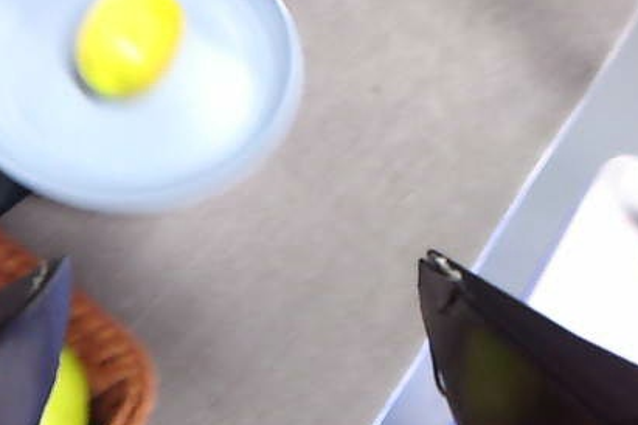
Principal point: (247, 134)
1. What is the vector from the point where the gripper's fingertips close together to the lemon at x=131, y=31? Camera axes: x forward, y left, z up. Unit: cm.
[29.9, 7.1, 9.1]
